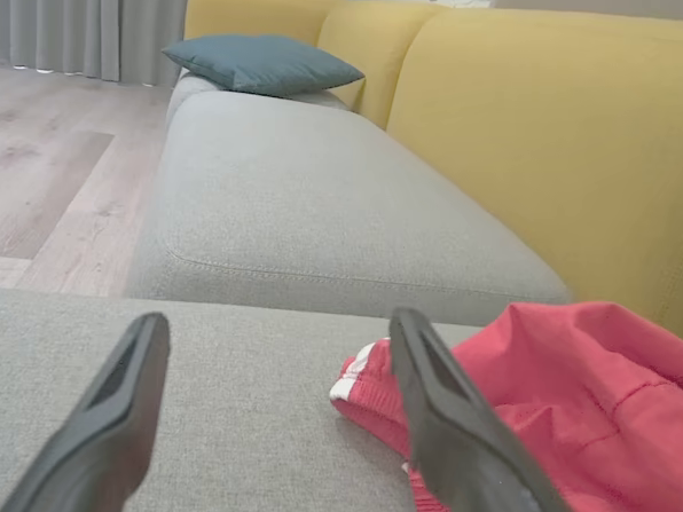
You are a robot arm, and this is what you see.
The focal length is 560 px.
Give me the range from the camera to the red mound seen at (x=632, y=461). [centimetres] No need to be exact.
22 cm
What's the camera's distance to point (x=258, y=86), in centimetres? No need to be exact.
160 cm
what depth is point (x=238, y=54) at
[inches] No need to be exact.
66 in
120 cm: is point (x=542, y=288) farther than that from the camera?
no
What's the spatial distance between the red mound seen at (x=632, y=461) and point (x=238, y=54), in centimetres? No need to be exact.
166 cm
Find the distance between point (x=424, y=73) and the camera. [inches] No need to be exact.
58 in
